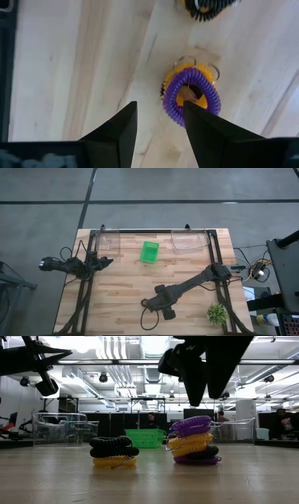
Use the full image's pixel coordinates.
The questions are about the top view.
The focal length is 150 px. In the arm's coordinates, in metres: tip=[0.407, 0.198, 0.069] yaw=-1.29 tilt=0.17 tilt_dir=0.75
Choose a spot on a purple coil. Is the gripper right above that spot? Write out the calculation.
Purple coil: at (191, 95)
Spot straight below the gripper: (162, 87)
Offset right in the picture ≈ 0.027 m
Offset up in the picture ≈ 0.000 m
Picture right, in the arm's axes = (cos(yaw), sin(yaw)) = (cos(-1.29), sin(-1.29)) = (0.277, -0.961)
Picture up, in the arm's axes = (-sin(yaw), cos(yaw)) = (0.961, 0.277)
Move = offset right × picture right + offset up × picture up = 0.027 × (0.277, -0.961) + 0.000 × (0.961, 0.277) = (0.007, -0.026) m
Target = tip + move = (0.407, 0.198) + (0.007, -0.026) = (0.414, 0.172) m
Distance to move = √(0.007² + (-0.026)²) = 0.027 m
Lined up (within 0.02 m)? 0.027 ≥ 0.02, so no
